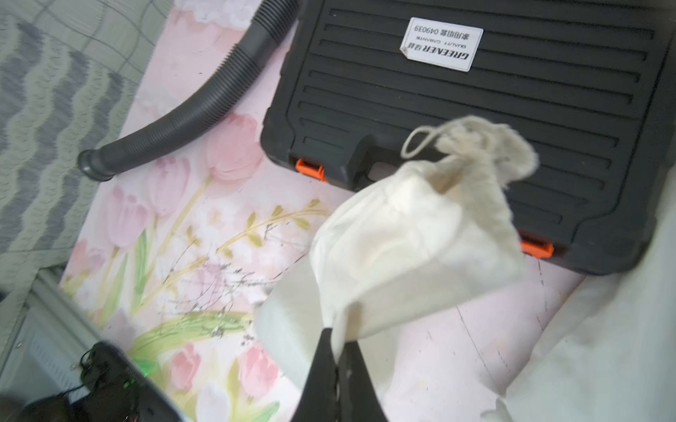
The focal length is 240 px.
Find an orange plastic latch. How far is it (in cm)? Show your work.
Location: (304, 169)
Edges: (296, 163), (324, 174)
Size in pixels = √((324 − 296)² + (174 − 163)²) = 30 px
True size ≈ 3.6 cm
Distance = focal length × true size ÷ size in pixels = 240 × 3.6 ÷ 30 = 28.8 cm
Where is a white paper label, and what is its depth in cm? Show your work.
Location: (442, 44)
Edges: (405, 35), (476, 50)
Size in pixels = √((476 − 405)² + (50 − 35)²) = 73 px
True size ≈ 6.9 cm
Distance = focal length × true size ÷ size in pixels = 240 × 6.9 ÷ 73 = 22.7 cm
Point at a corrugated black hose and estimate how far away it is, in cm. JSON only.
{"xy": [191, 119], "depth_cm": 35.5}
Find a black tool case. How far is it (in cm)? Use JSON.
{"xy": [571, 75], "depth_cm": 20.2}
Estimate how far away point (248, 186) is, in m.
0.364
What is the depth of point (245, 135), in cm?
37.3
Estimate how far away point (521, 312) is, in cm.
26.2
